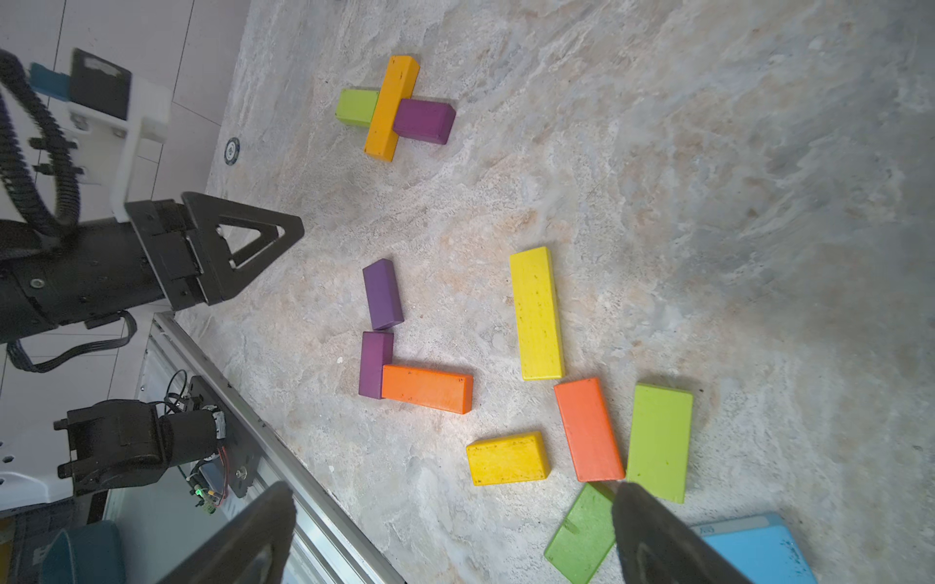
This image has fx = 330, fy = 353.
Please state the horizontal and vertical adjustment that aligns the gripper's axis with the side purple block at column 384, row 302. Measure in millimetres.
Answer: left: 70 mm, down: 51 mm
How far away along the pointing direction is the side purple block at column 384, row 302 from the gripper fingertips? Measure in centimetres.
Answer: around 22.8 cm
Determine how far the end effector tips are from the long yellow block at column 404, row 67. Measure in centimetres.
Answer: around 36.4 cm
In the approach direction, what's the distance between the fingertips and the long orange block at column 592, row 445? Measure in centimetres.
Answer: around 9.6 cm
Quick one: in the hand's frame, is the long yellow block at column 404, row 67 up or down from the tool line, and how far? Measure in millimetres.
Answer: up: 144 mm
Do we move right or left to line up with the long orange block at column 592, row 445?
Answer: right
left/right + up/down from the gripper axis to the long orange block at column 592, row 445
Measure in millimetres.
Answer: right: 92 mm, down: 86 mm
